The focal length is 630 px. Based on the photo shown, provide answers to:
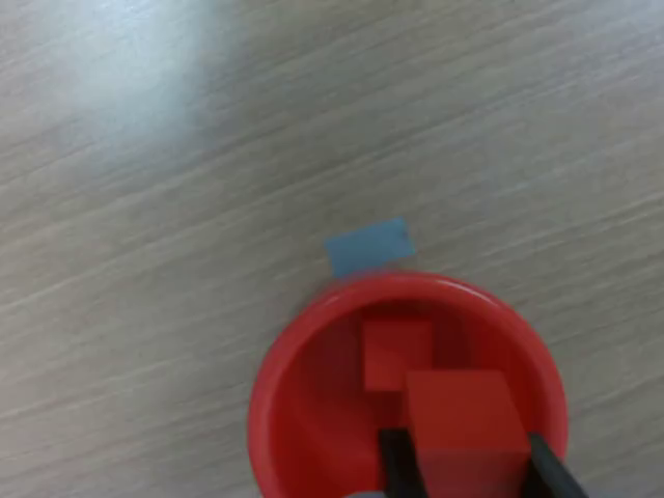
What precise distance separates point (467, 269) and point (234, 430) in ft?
0.383

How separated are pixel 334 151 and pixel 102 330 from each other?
0.118 metres

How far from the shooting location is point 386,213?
0.837 feet

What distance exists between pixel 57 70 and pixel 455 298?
174 mm

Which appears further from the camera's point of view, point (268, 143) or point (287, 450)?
point (268, 143)

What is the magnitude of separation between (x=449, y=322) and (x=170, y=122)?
0.134m

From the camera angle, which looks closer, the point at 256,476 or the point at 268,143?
the point at 256,476

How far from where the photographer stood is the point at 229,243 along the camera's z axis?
25.5 cm

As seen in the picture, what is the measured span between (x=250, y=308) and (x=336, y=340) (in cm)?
3.8

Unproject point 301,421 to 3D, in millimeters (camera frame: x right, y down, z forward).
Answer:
(-11, 63, 235)

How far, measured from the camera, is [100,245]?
25.3 centimetres

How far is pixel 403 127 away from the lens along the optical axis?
9.89 inches

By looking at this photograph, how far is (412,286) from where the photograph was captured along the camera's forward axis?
0.598ft

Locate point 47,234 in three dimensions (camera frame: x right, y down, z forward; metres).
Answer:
(-0.112, -0.006, 0.252)

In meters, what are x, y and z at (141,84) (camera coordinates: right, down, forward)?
(-0.073, -0.064, 0.246)

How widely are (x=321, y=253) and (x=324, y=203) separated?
2.0cm

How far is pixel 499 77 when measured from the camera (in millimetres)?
250

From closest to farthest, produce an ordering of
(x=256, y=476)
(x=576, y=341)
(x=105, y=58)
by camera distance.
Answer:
1. (x=256, y=476)
2. (x=105, y=58)
3. (x=576, y=341)

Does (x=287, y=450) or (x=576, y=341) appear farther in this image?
(x=576, y=341)

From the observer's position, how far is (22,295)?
0.254 metres

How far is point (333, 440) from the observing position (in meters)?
0.252

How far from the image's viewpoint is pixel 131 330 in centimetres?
25.7

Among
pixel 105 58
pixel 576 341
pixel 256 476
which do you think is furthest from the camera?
pixel 576 341
